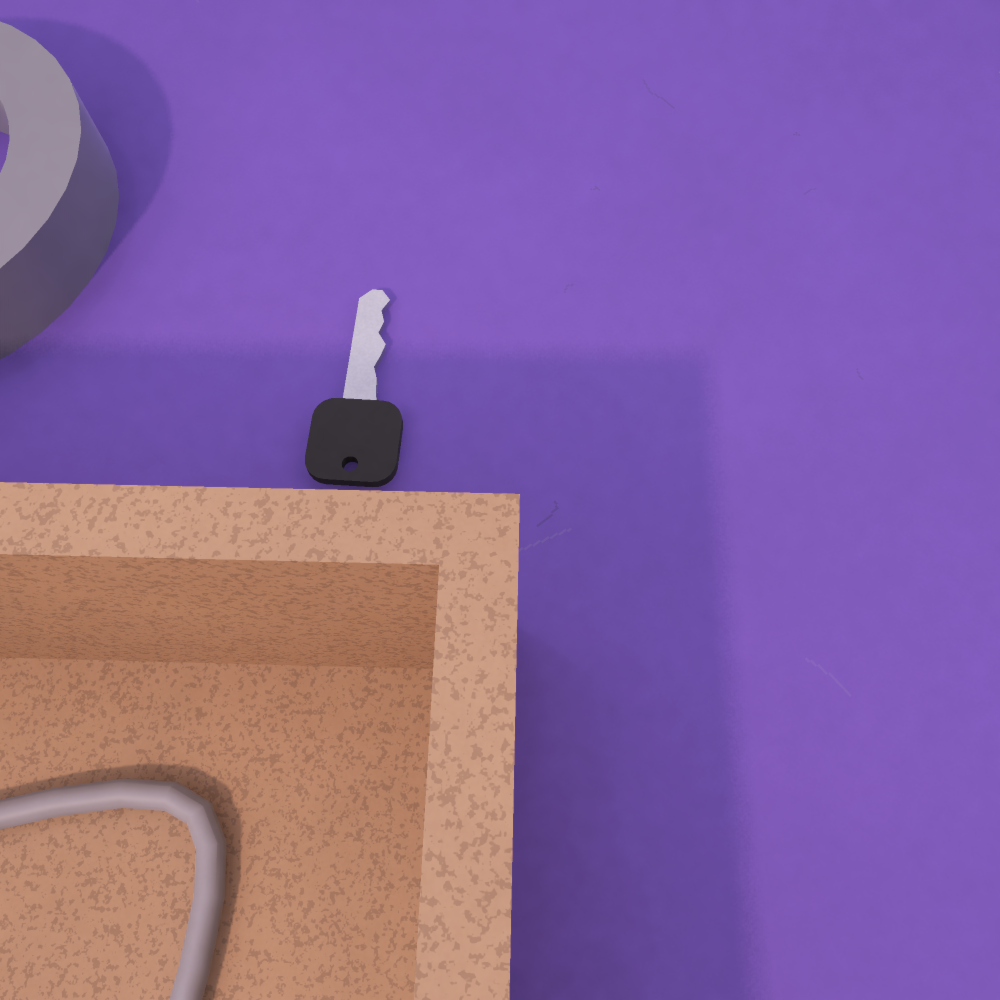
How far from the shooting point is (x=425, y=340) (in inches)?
8.96

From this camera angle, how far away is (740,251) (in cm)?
23.8

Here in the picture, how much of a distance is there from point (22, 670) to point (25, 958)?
5.8cm

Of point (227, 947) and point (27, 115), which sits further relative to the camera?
point (27, 115)

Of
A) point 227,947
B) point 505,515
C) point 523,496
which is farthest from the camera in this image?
point 523,496

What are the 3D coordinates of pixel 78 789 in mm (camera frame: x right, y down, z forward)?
(-86, 59, 176)

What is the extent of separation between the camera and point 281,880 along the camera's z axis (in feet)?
0.571

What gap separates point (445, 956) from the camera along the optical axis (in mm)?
105

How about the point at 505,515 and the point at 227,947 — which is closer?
the point at 505,515

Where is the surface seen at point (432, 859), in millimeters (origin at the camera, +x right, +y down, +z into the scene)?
(-9, 45, 109)

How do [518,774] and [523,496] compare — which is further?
[523,496]

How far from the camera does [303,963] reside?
0.552ft

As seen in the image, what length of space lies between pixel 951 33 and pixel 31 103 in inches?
10.72

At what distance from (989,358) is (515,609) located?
17.0 centimetres

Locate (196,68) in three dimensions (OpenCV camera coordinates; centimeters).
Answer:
(-9.4, -13.4, 26.7)

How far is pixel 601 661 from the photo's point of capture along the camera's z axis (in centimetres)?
19.4

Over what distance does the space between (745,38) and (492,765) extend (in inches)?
9.88

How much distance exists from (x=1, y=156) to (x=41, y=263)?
6.3 cm

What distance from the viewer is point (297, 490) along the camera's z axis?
0.129 metres

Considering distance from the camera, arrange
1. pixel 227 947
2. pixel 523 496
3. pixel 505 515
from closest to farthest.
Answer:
pixel 505 515 < pixel 227 947 < pixel 523 496

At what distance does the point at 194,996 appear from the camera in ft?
0.531

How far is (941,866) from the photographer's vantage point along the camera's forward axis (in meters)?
0.177

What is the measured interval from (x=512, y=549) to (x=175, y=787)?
0.100 metres
